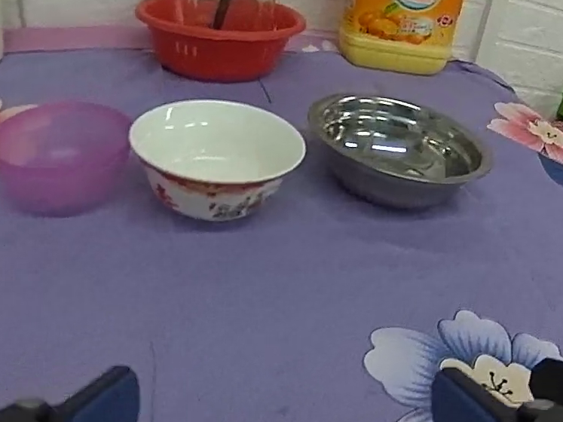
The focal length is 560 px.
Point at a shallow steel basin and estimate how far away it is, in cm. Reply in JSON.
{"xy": [399, 150], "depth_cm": 45.4}
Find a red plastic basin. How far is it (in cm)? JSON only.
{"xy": [221, 35], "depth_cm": 50.3}
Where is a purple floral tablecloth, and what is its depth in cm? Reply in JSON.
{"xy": [252, 297], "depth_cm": 31.8}
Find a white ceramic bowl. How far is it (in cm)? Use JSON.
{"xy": [216, 161], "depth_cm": 39.8}
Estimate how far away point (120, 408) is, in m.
0.126
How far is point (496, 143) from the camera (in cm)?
53.7
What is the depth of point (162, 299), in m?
0.304
